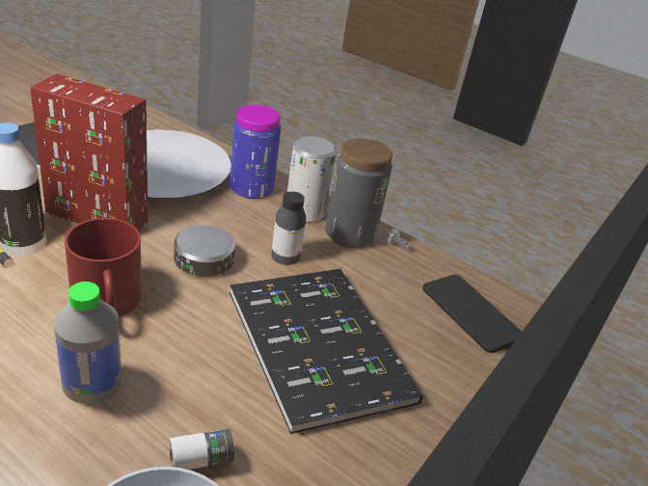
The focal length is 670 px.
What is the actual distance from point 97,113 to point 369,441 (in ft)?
1.735

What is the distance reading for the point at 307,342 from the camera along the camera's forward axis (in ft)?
2.710

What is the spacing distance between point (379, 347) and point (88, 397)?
0.349m

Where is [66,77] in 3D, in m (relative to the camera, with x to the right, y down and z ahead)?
(-0.355, -0.228, 0.906)

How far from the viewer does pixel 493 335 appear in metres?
0.898

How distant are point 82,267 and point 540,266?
2.186 metres

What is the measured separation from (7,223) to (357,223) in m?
0.484

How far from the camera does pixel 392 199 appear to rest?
2.909 meters

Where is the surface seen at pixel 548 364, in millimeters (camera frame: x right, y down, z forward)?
(112, 60, 341)

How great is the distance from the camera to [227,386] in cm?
77.0

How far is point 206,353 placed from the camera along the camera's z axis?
31.75 inches

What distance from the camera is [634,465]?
1.930 metres

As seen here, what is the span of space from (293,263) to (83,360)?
0.367 metres

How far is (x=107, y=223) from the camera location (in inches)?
33.30

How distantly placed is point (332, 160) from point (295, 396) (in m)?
0.395

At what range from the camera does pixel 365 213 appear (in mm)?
983

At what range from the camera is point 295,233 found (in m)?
0.938

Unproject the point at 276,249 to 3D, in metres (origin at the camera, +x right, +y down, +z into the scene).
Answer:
(-0.069, 0.009, 0.959)
